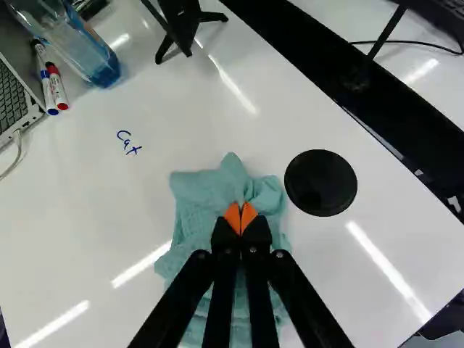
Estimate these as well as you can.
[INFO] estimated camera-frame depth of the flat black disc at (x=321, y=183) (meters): 0.221
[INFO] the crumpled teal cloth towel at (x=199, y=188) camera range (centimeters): 20.1
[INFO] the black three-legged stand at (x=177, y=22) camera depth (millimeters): 218
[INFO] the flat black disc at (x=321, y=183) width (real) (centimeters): 9.0
